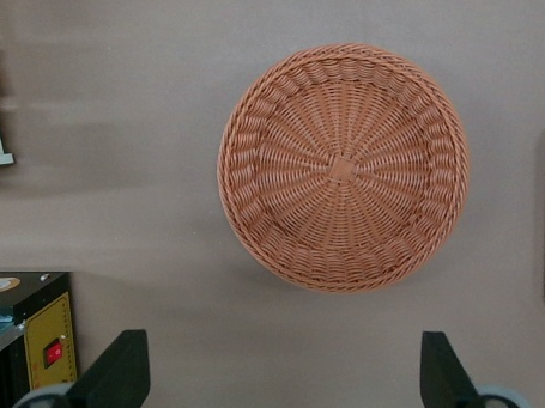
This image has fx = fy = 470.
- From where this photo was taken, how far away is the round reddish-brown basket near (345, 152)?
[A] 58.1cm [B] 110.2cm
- A
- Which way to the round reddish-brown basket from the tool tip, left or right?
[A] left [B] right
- B
